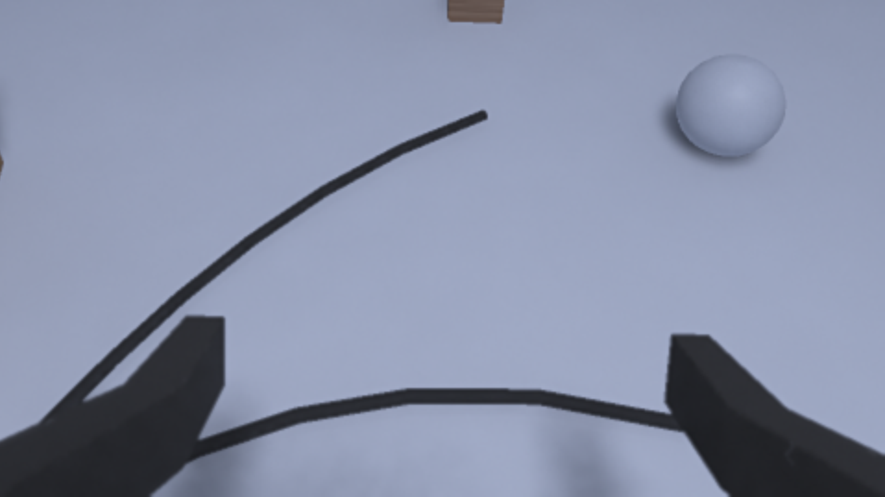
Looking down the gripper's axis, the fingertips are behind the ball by 179 mm.
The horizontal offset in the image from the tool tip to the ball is 130 mm to the right.
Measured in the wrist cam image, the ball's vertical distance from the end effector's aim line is 32 mm up.
